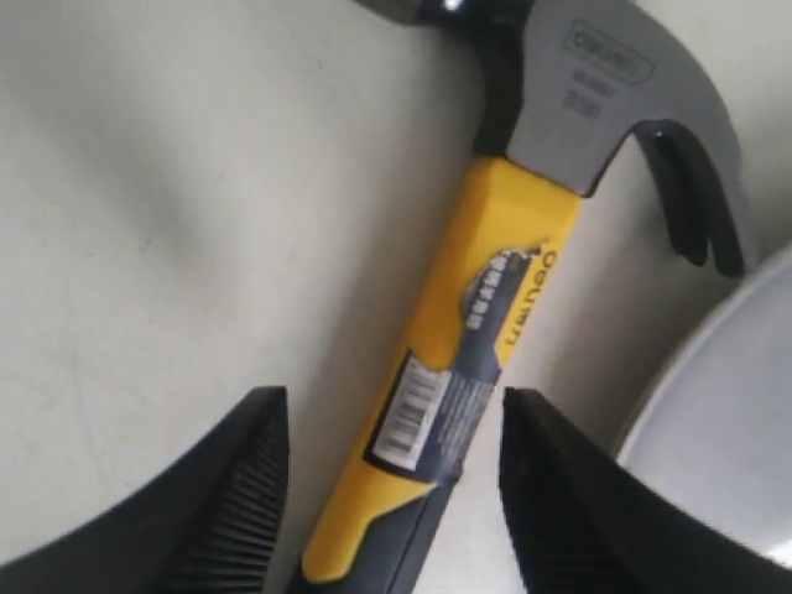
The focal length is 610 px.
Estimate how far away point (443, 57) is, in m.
0.13
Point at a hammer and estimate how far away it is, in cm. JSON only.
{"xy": [584, 74], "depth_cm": 12.1}
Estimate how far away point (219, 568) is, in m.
0.08
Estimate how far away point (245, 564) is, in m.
0.09
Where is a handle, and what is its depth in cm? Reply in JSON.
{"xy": [512, 223], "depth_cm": 12.7}
